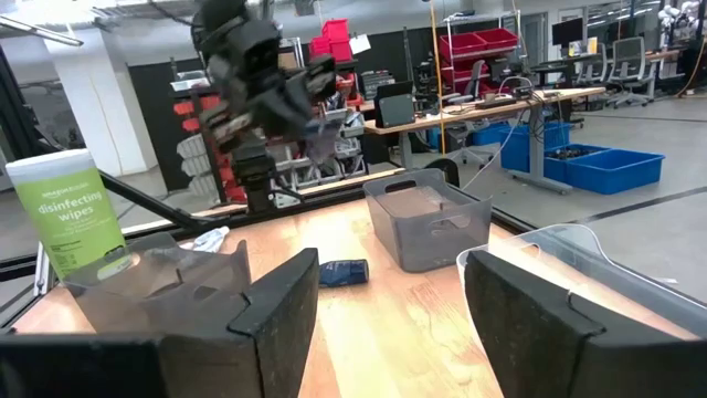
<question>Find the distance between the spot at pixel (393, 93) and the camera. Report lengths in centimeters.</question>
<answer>Looks like 222.8 cm.</answer>
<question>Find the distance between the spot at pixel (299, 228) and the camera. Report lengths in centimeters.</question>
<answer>Looks like 69.0 cm.</answer>
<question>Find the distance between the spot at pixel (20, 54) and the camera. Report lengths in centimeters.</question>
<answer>Looks like 349.6 cm.</answer>
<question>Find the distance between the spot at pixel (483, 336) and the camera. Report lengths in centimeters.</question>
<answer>Looks like 9.1 cm.</answer>
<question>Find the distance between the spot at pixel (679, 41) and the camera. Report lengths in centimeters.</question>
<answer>Looks like 416.7 cm.</answer>
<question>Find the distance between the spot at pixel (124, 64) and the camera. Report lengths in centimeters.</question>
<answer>Looks like 381.1 cm.</answer>
